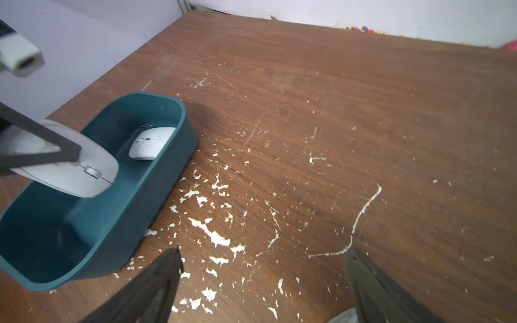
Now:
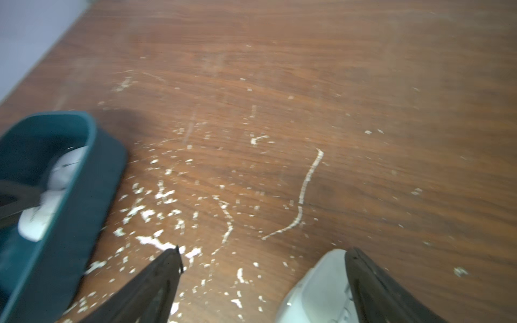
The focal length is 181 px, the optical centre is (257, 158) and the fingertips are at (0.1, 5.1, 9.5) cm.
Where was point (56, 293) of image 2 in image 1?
[121, 245]
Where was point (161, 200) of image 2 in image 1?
[216, 191]
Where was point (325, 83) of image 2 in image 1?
[391, 122]
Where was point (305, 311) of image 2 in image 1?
out of view
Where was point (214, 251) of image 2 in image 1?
[258, 254]
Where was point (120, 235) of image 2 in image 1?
[175, 212]
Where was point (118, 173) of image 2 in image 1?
[188, 157]
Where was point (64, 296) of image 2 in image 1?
[127, 250]
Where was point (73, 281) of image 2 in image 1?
[136, 239]
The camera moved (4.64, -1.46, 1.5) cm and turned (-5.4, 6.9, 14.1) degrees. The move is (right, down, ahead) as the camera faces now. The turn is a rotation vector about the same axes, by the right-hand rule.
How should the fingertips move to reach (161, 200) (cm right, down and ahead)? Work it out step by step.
Same point in image 1: (216, 191)
Lens distortion: small
With the camera's turn undone = (216, 191) rotated by (5.4, -6.9, -14.1) degrees = (201, 186)
Disparity in x = 201 - 161 = 40 px
Pixels from centre = 201 - 257 = -56 px
Depth = (focal length * move right - pixels from centre * move ahead) / disparity = (181 * 4.64 - (-56) * 1.5) / 40 = (839.84 - (-84)) / 40 = 923.84 / 40 = 23.1 cm
Right of the camera ≈ -12.3 cm
Down from the camera ≈ 5.0 cm
From the fingertips = (right, down, depth) - fingertips = (-12.3, 5.0, 23.1) - (0.1, 5.1, 9.5) = (-12.4, -0.1, 13.6) cm
Between the fingers? no
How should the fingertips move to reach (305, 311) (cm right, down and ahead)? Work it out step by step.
Same point in image 1: out of view, so can't triangulate
Estimated depth ≈ 14.7 cm
Right of the camera ≈ 3.9 cm
Down from the camera ≈ 11.6 cm
From the fingertips = (right, down, depth) - fingertips = (3.9, 11.6, 14.7) - (0.1, 5.1, 9.5) = (3.8, 6.5, 5.2) cm
Between the fingers? no
